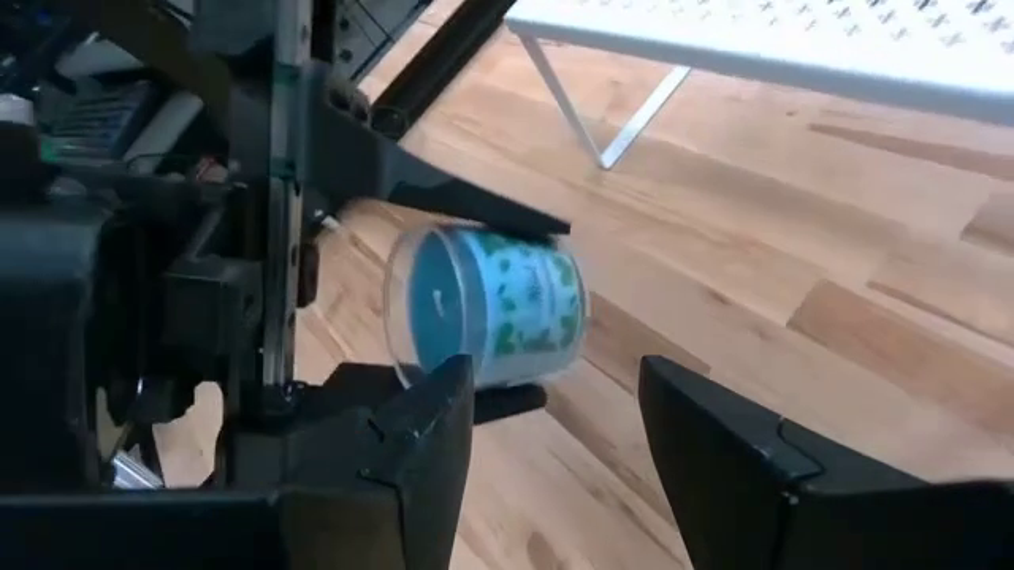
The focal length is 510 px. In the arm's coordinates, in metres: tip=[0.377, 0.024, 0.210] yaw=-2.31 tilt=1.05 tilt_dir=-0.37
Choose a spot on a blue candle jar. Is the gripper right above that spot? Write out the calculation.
Blue candle jar: pixel (484, 301)
Spot straight below the gripper: (757, 520)
Error right in the picture ≈ -0.020 m
Error up in the picture ≈ 0.024 m
Picture right, in the arm's axes = (cos(yaw), sin(yaw)) = (cos(-2.31), sin(-2.31)) = (-0.674, -0.739)
Picture up, in the arm's axes = (-sin(yaw), cos(yaw)) = (0.739, -0.674)
Move = error right × picture right + error up × picture up = -0.020 × (-0.674, -0.739) + 0.024 × (0.739, -0.674) = (0.031, -0.001) m
Goal = tip + move = (0.377, 0.024) + (0.031, -0.001) = (0.408, 0.023) m
Length of the move = √(0.031² + (-0.001)²) = 0.031 m
Lined up (within 0.02 m)? 0.031 ≥ 0.02, so no
